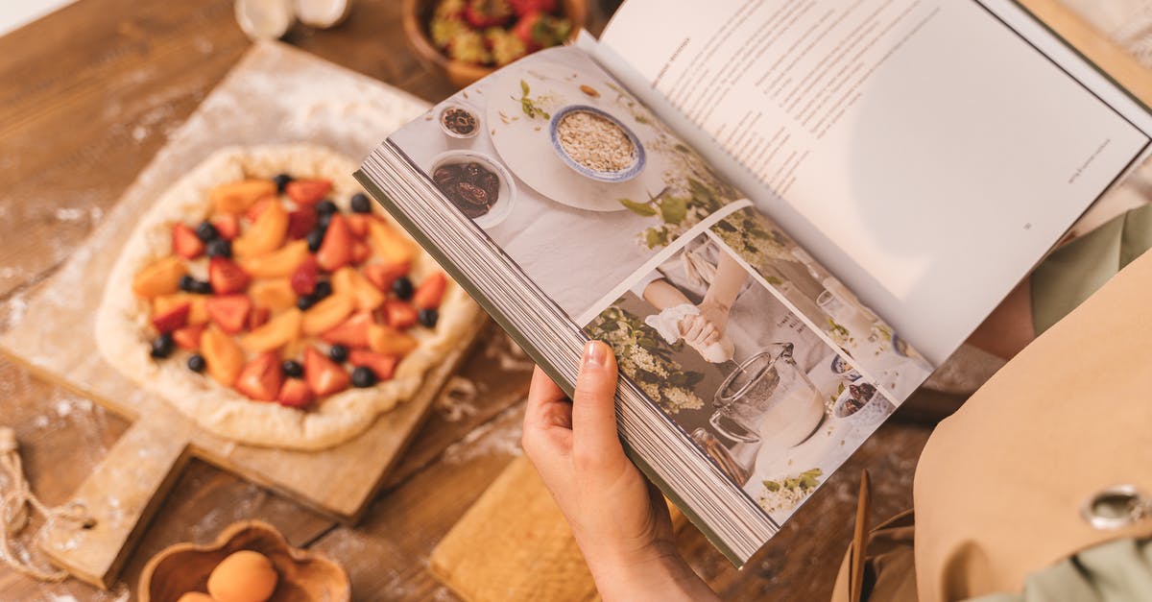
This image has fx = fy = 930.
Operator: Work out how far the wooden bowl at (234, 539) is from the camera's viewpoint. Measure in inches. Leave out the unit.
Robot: 25.0
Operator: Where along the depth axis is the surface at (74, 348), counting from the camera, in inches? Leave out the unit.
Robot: 29.9
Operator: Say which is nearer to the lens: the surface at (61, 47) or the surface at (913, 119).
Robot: surface at (913, 119)
